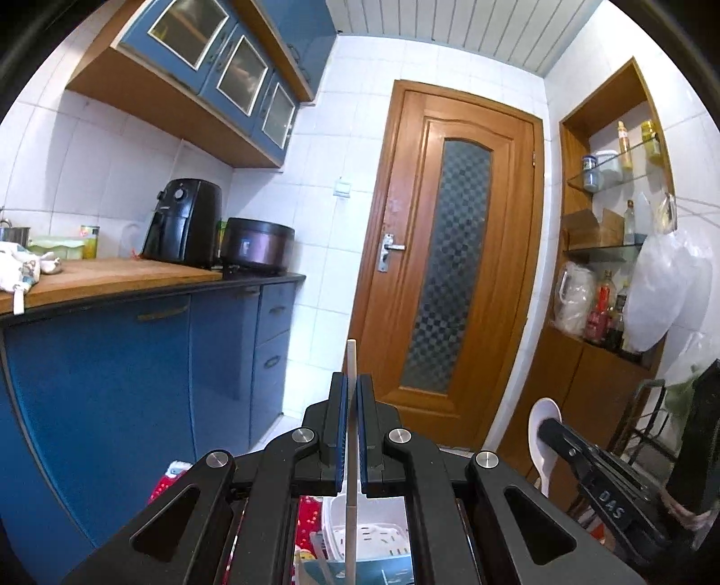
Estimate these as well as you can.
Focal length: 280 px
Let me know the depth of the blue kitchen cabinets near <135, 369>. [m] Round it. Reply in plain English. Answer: Relative to the camera, the blue kitchen cabinets near <135, 369> sit at a depth of 0.4 m.
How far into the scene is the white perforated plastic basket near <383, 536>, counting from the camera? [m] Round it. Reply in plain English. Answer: The depth of the white perforated plastic basket near <383, 536> is 0.3 m.
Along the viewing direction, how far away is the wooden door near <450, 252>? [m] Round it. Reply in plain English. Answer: Relative to the camera, the wooden door near <450, 252> sits at a depth of 1.2 m.
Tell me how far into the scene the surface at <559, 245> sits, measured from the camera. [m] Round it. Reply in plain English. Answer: The image puts the surface at <559, 245> at a depth of 1.0 m.
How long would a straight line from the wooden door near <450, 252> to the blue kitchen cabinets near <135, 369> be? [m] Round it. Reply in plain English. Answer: The estimated distance from the blue kitchen cabinets near <135, 369> to the wooden door near <450, 252> is 1.3 m.
